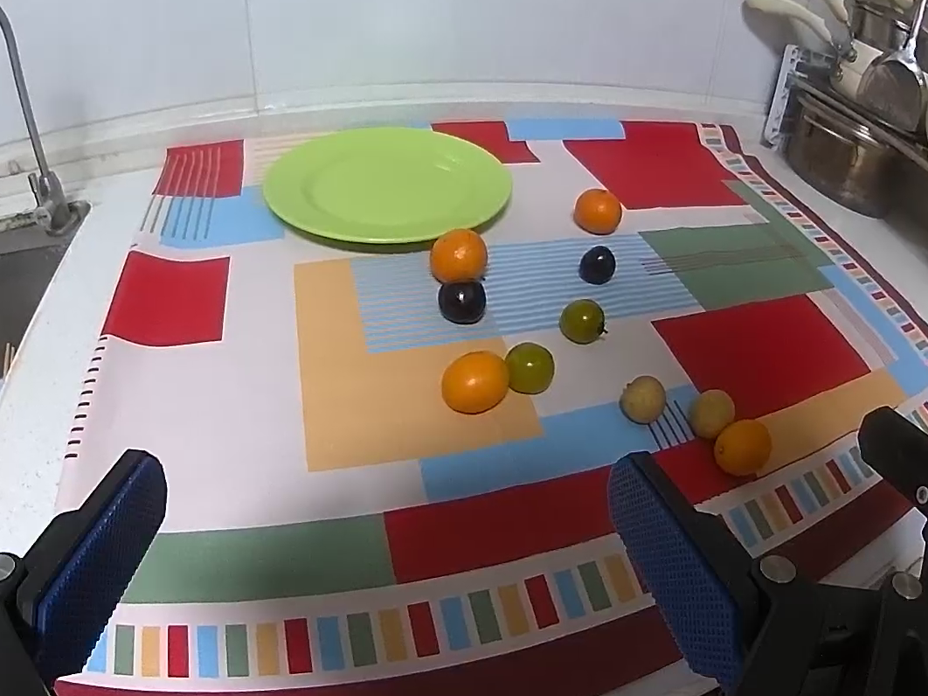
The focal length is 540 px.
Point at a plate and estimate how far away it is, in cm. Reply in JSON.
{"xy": [366, 184], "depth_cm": 48.4}
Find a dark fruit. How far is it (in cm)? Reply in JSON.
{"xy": [459, 298], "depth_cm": 33.4}
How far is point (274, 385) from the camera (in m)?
0.306
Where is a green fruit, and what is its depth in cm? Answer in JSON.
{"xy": [531, 362], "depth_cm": 28.9}
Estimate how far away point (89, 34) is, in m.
0.452
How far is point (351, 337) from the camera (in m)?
0.337
